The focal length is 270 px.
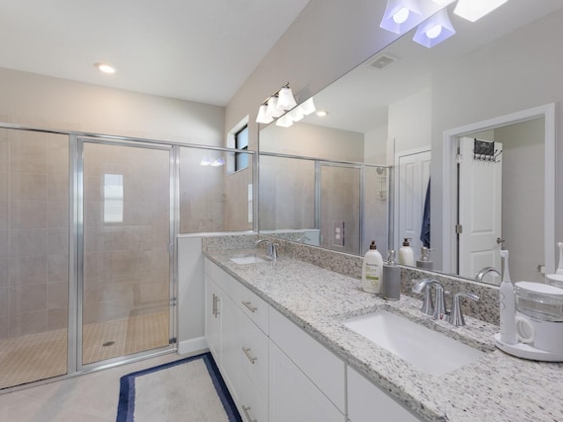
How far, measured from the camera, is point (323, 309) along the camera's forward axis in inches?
37.6

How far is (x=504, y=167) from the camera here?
2.86ft

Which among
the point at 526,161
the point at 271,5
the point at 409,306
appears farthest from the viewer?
the point at 271,5

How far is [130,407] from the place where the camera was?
1648 mm

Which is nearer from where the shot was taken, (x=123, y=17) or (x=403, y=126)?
(x=403, y=126)

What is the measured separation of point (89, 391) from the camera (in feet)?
5.98

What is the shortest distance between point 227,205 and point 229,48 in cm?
140

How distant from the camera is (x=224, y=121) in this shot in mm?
3514

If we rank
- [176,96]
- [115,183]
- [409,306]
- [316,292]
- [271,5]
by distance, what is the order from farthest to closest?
[176,96] → [115,183] → [271,5] → [316,292] → [409,306]

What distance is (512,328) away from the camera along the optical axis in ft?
2.23

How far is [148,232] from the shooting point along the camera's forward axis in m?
2.54

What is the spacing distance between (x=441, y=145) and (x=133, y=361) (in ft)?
8.54

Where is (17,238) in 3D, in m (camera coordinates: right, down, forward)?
(-2.45, 0.26, 2.53)

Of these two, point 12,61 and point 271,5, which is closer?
point 271,5

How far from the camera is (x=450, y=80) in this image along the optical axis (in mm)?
1012

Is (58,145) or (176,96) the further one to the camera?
(176,96)

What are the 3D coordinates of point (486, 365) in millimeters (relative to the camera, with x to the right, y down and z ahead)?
(489, 368, 621)

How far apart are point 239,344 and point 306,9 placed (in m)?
2.21

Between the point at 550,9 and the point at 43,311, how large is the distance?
12.8 ft

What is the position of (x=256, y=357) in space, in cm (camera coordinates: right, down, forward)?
(-11, 67, 122)

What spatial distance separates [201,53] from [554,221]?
264 cm

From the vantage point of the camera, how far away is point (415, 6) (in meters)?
1.09

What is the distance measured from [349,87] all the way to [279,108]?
716mm
